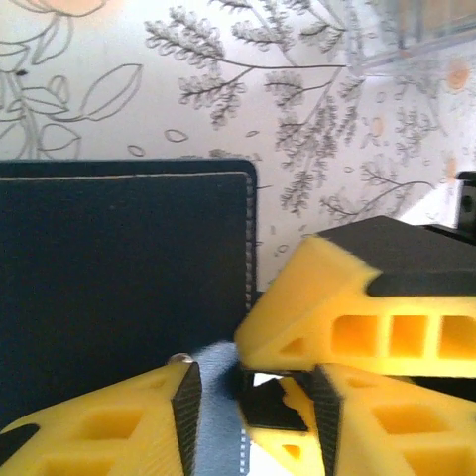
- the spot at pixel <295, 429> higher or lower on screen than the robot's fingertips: lower
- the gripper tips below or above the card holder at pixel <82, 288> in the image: below
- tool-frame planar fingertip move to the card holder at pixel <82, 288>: left 4.2cm; up 2.2cm
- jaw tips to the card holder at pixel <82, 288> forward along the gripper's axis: 0.6cm
